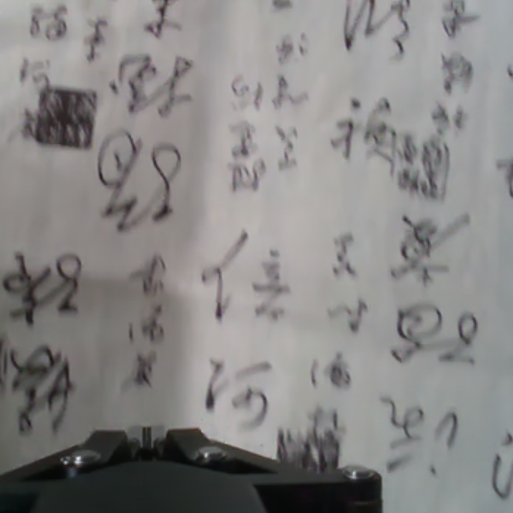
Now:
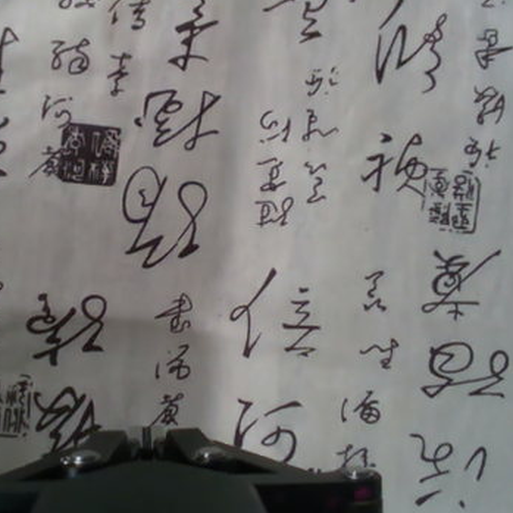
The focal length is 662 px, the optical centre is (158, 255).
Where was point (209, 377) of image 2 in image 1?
[180, 337]
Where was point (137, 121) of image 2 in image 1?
[112, 86]
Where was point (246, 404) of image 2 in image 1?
[217, 366]
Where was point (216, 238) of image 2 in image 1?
[189, 202]
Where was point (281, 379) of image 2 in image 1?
[252, 342]
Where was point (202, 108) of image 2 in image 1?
[175, 73]
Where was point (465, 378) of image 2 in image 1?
[434, 342]
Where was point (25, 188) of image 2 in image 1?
[4, 151]
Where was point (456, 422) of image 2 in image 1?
[426, 387]
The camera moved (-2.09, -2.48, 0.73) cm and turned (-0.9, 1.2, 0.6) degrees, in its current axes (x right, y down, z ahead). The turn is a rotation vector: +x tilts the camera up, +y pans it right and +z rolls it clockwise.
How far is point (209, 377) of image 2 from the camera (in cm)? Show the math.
Same point in image 1: (180, 337)
Lens distortion: small
Corrected for the turn = (180, 337) rotated by (0.9, -1.2, -0.6) degrees = (167, 326)
Parallax in y = 326 − 377 = -51 px
Pixels from centre = 326 − 255 = 71 px
Depth = (focal length × move down − pixels from centre × move ahead) ÷ parallax = (662 × (-2.48) − 71 × 0.73) ÷ (-51) = (-1641.76 − 51.83) ÷ (-51) = -1693.59 ÷ (-51) = 33.2 cm
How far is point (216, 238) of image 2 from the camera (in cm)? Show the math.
Same point in image 1: (189, 202)
Lens distortion: small
Corrected for the turn = (189, 202) rotated by (0.9, -1.2, -0.6) degrees = (175, 191)
Parallax in y = 191 − 238 = -47 px
Pixels from centre = 191 − 255 = -64 px
Depth = (focal length × move down − pixels from centre × move ahead) ÷ parallax = (662 × (-2.48) − (-64) × 0.73) ÷ (-47) = (-1641.76 − (-46.72)) ÷ (-47) = -1595.04 ÷ (-47) = 33.9 cm
